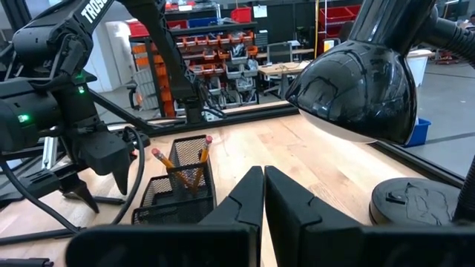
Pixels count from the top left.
Looking at the gripper, is the organizer seen at column 174, row 208 off to its left or its right?
A: right
B: left
B
wrist cam says up or down from the gripper's centerline for the organizer seen at column 174, row 208?
A: up
B: down
B
How far forward of the tool tip is the organizer seen at column 174, row 208, along the tool axis?
A: 3 inches
B: 6 inches
C: 10 inches
B
